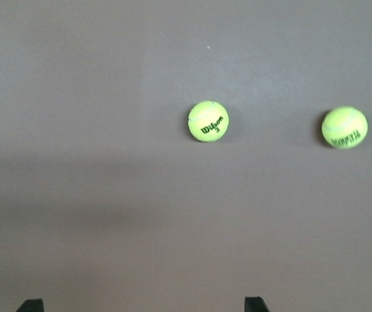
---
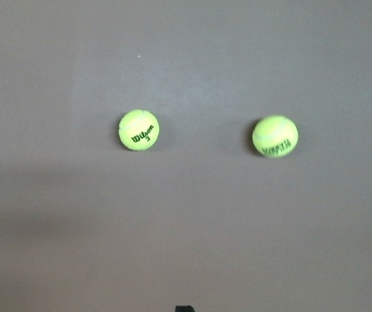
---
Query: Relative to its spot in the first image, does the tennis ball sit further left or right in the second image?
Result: Left
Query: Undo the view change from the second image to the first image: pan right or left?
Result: Right
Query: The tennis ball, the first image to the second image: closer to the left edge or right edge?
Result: Left edge
